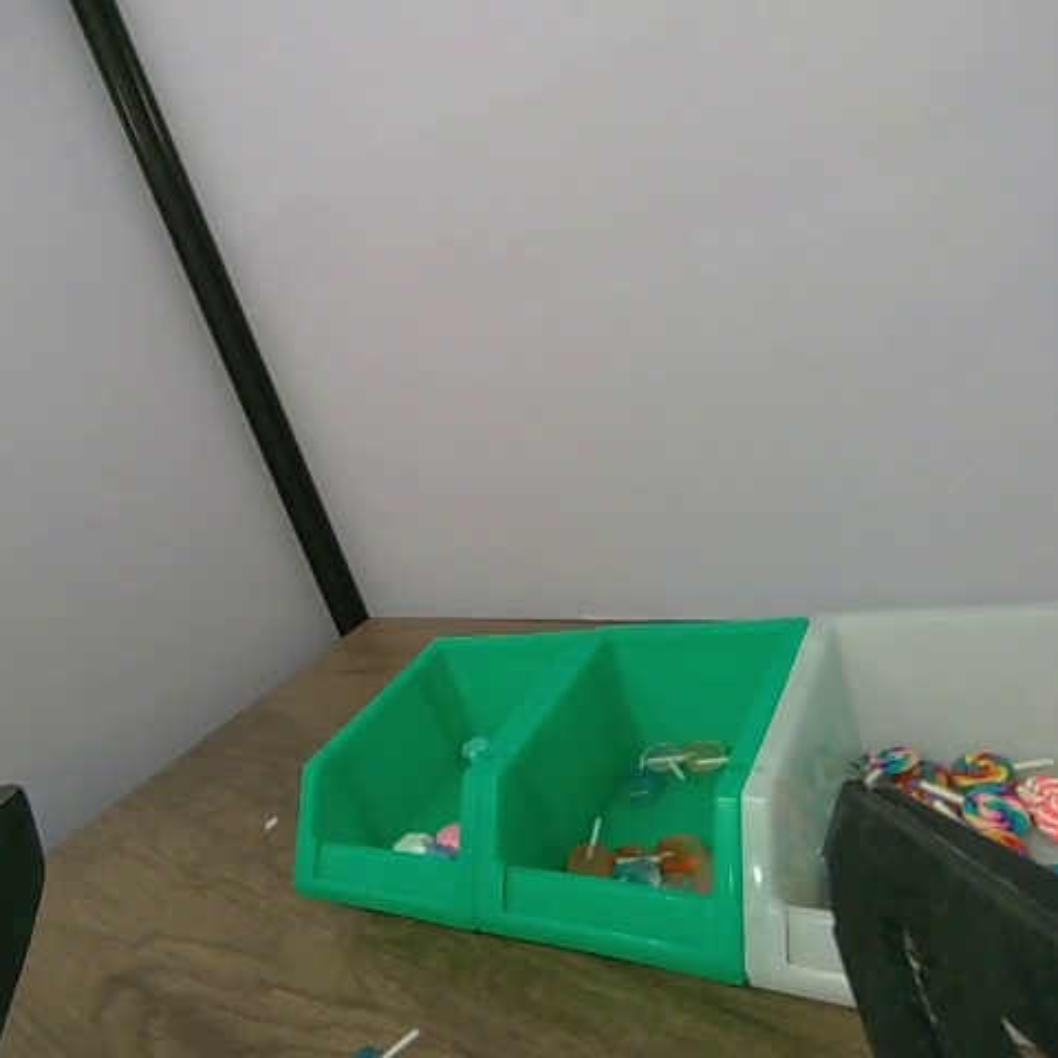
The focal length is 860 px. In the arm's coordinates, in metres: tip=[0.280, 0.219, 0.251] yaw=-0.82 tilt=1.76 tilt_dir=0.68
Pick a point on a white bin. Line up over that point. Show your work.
White bin: pixel (1015, 682)
Where the gripper would land: below the picture
Error right in the picture ≈ 0.213 m
Error up in the picture ≈ 0.273 m
Picture right, in the arm's axes = (cos(yaw), sin(yaw)) = (cos(-0.82), sin(-0.82)) = (0.682, -0.731)
Picture up, in the arm's axes = (-sin(yaw), cos(yaw)) = (0.731, 0.682)
Move = error right · picture right + error up · picture up = 0.213 · (0.682, -0.731) + 0.273 · (0.731, 0.682) = (0.345, 0.030) m
Goal = tip + move = (0.280, 0.219) + (0.345, 0.030) = (0.625, 0.249) m
Length of the move = √(0.345² + 0.030²) = 0.346 m
Lined up already (within 0.02 m)? 0.346 ≥ 0.02, so no
